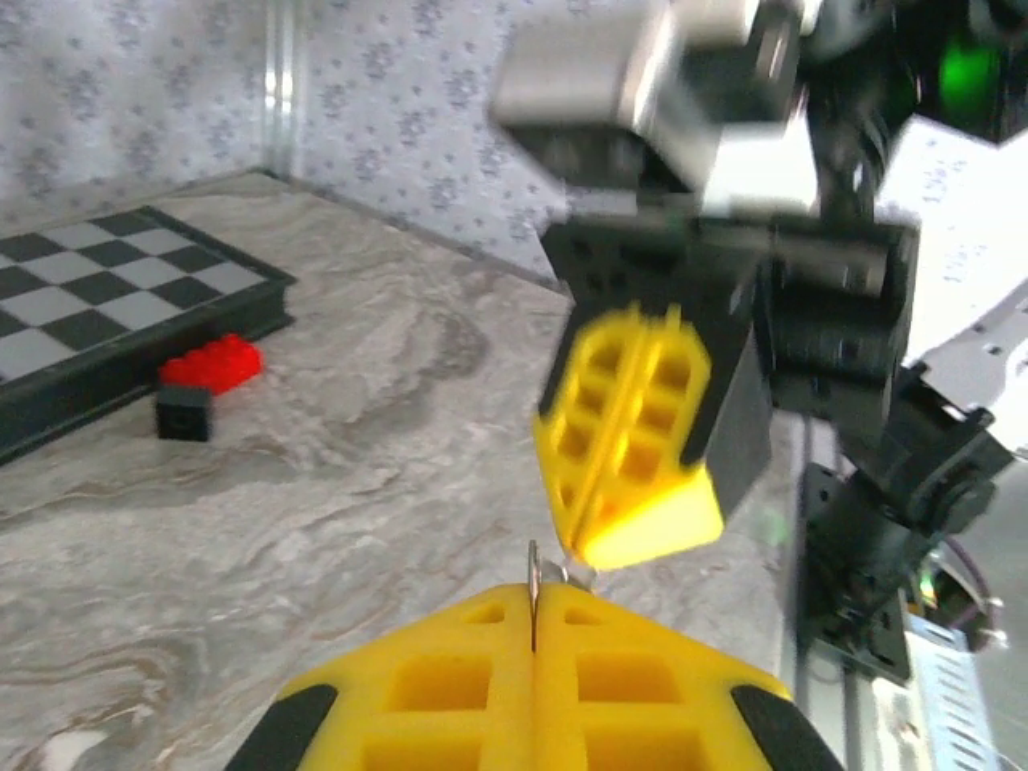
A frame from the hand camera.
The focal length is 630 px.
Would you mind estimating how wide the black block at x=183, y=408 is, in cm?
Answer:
3.3
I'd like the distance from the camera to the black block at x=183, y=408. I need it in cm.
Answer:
39.6
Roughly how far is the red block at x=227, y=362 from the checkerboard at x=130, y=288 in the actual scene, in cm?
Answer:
9.6
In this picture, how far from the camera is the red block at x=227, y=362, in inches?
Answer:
17.8
